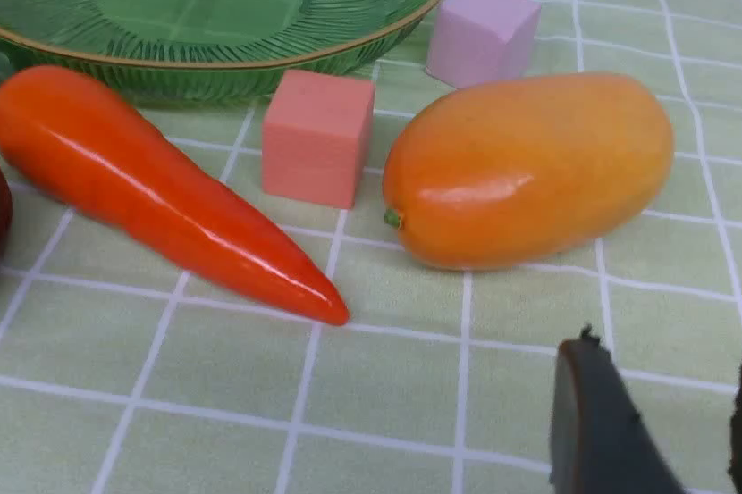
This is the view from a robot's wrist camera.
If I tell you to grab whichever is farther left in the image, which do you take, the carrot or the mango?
the carrot

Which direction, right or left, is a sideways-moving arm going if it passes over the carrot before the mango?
right

